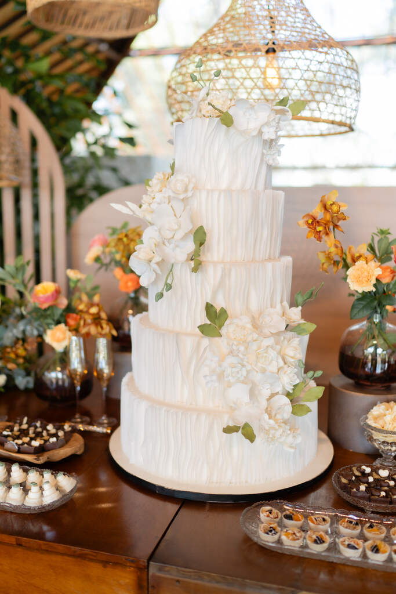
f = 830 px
The actual distance between the champagne flute at pixel (77, 372) and the clear glass vase at pixel (58, 379) is close to 12 centimetres.
The distance from the camera to the top cake tier at pixel (220, 155) is 164 centimetres.
The camera is separated from pixel (369, 198) by 222 centimetres.
Between pixel (181, 378) and the clear glass vase at pixel (58, 379), the one that lies farther from the camera is the clear glass vase at pixel (58, 379).
Of the champagne flute at pixel (77, 372) and pixel (77, 510), the one in front from the camera's view is pixel (77, 510).
